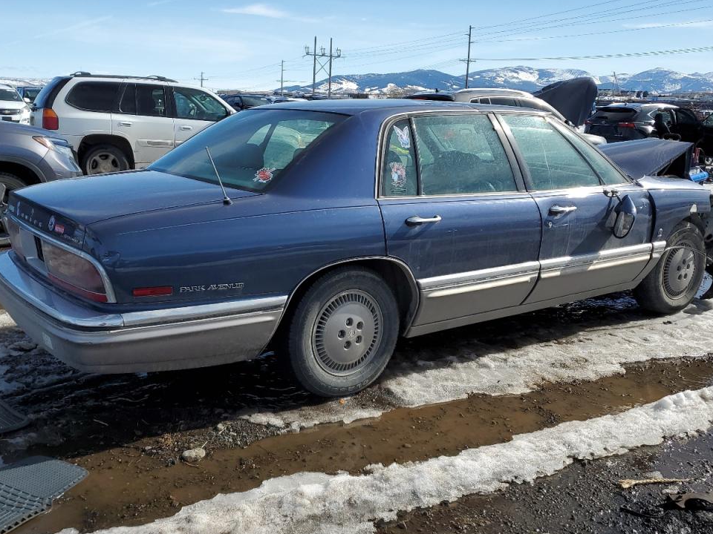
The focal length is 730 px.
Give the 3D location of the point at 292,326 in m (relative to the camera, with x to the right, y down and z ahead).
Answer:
(-0.32, 0.29, 3.58)

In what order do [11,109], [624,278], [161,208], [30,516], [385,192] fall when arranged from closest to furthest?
[30,516]
[161,208]
[385,192]
[624,278]
[11,109]

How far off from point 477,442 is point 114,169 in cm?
873

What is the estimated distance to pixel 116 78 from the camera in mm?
10835

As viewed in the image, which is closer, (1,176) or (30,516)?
(30,516)

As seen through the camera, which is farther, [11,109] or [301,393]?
[11,109]

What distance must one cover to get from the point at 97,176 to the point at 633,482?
3.20 meters

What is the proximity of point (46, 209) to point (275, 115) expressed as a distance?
1482mm

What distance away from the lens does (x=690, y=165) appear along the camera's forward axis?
6.85 metres

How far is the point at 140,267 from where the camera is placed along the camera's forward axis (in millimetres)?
3080

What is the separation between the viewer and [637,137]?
16.3 m

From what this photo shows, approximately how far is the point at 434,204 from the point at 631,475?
5.43ft

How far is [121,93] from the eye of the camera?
10.8m

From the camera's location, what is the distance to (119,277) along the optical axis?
305 centimetres

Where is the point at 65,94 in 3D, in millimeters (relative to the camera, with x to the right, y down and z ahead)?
(-4136, -2456, 10305)

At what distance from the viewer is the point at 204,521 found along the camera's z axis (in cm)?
273

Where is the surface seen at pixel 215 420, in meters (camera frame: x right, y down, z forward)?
(-0.70, 0.77, 3.62)

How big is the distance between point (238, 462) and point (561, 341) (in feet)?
8.80

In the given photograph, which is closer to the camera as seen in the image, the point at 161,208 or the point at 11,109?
the point at 161,208

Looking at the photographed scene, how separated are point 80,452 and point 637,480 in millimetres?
2480

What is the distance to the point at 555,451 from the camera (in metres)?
3.48

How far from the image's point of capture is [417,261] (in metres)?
3.91

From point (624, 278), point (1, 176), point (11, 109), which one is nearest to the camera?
point (624, 278)
